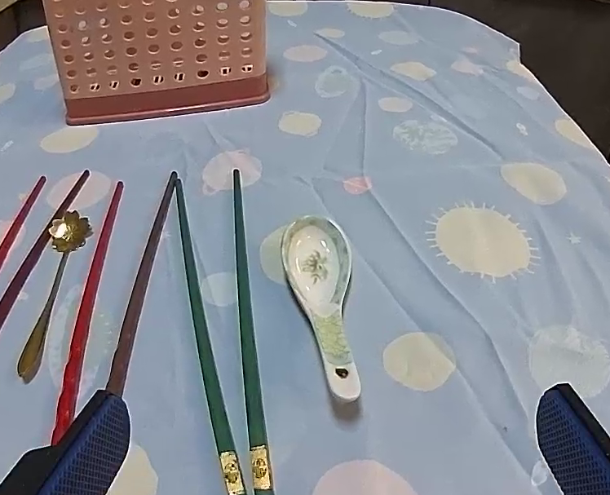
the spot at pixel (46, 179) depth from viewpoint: 34.6 cm
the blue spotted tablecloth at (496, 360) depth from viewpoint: 23.1 cm
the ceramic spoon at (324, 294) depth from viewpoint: 26.1 cm
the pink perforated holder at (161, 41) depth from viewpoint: 37.3 cm
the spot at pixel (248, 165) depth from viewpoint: 35.3 cm
